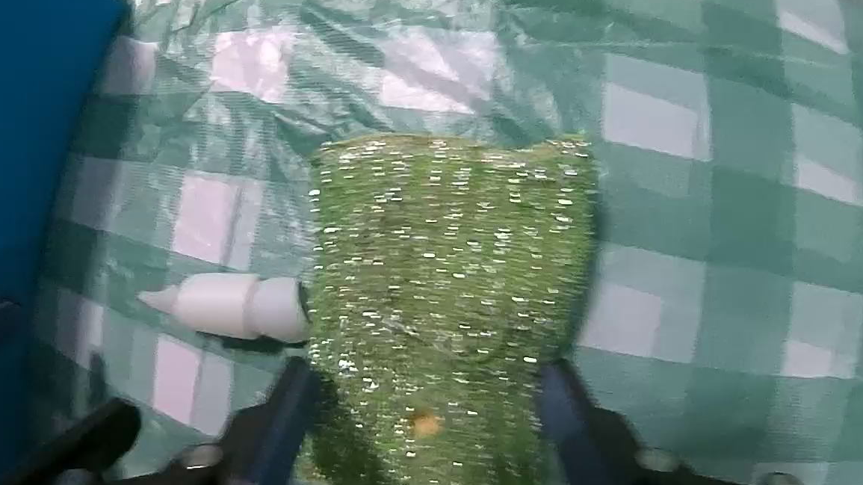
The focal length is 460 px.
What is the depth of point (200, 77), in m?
0.151
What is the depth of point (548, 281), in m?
0.111
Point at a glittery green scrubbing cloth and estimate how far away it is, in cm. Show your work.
Pixel: (455, 250)
Edges: (311, 324), (569, 333)
Span in pixels = √((569 − 311)² + (333 − 324)²) = 258 px
Actual span ≈ 7.0 cm
Distance from the camera = focal length × actual span ÷ span in pixels = 460 × 7.0 ÷ 258 = 12.5 cm
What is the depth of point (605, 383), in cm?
11.9
